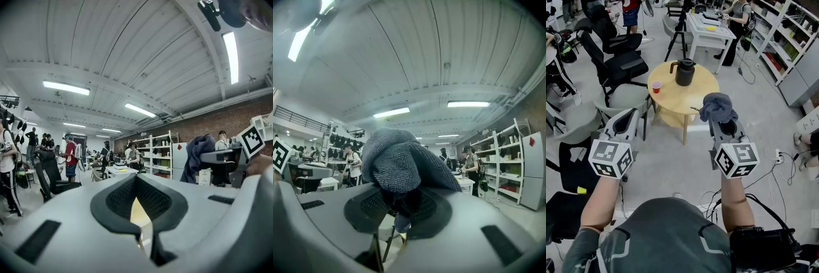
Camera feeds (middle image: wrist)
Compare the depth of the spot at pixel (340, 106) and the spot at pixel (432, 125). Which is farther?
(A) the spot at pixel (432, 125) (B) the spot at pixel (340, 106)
A
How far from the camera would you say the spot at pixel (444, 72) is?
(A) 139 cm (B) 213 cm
A
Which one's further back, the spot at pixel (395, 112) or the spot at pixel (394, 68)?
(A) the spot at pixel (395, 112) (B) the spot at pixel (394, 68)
A
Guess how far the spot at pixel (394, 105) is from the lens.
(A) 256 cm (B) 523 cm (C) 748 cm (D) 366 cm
A
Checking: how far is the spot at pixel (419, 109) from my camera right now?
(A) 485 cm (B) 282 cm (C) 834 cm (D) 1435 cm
B
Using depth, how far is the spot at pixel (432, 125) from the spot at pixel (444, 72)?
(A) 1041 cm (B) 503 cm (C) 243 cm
C
